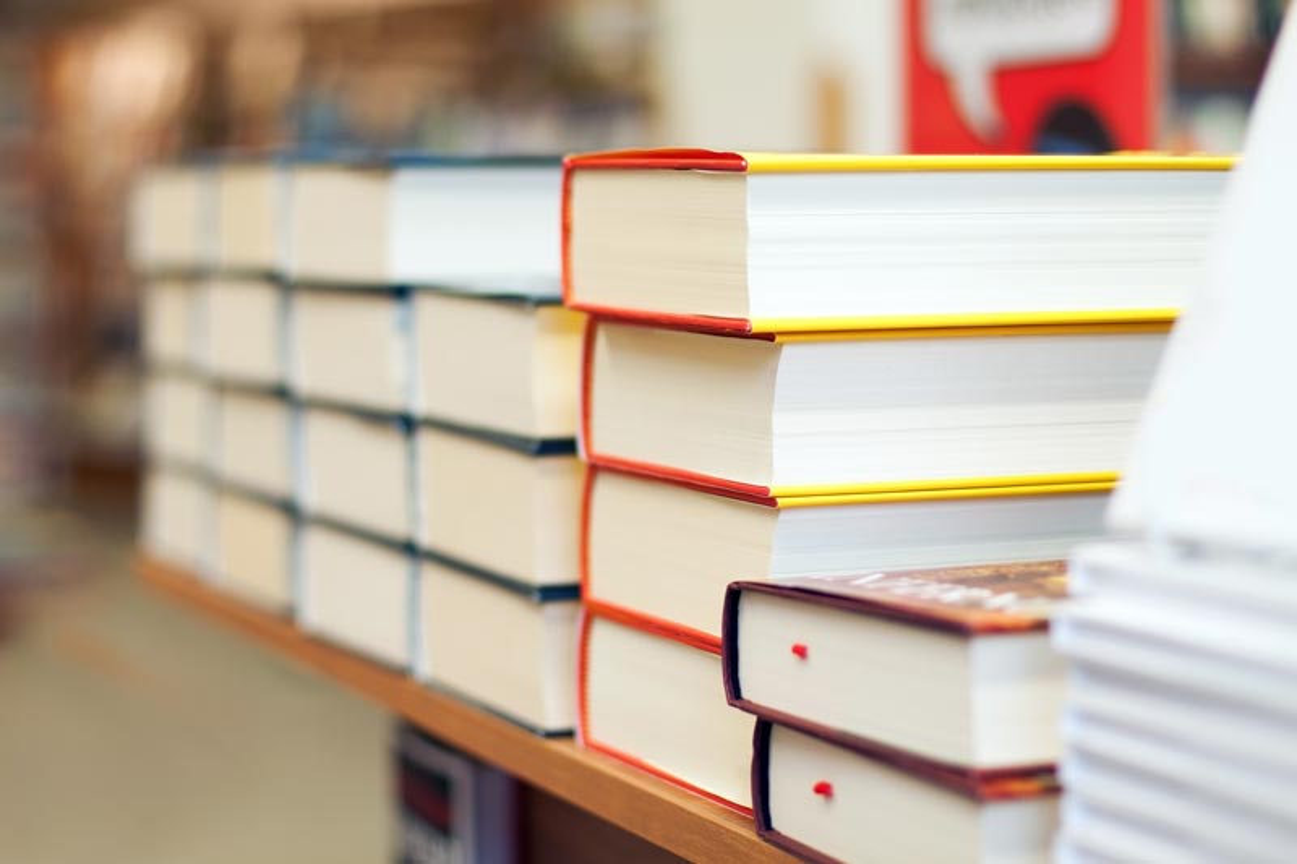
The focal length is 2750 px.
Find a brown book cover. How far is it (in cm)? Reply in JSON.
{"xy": [913, 607], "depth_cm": 74.7}
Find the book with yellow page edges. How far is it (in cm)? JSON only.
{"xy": [884, 237], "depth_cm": 84.0}
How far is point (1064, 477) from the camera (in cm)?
86.6
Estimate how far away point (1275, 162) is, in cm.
72.5
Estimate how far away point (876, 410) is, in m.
0.847
